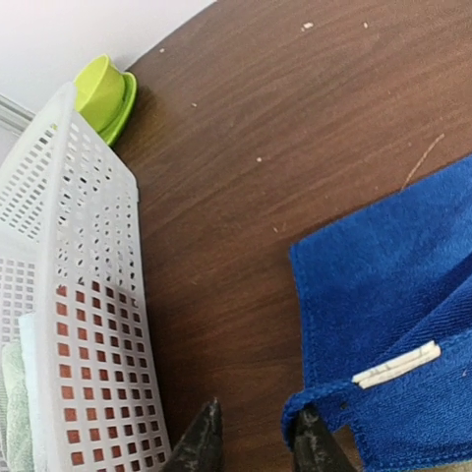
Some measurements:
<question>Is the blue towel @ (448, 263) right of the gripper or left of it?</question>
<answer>Right</answer>
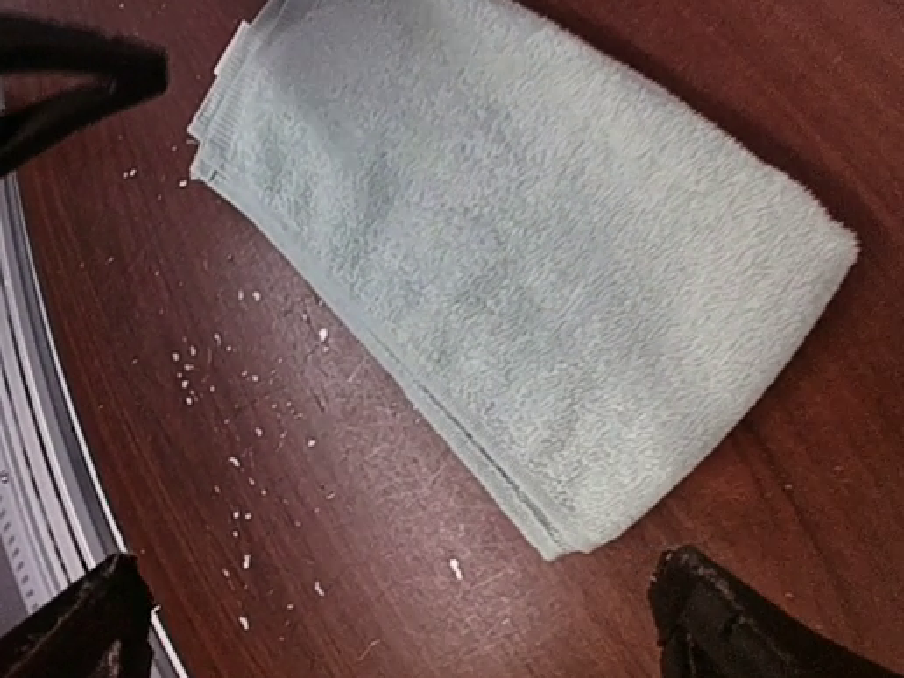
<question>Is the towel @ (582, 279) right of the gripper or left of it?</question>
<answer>Right</answer>
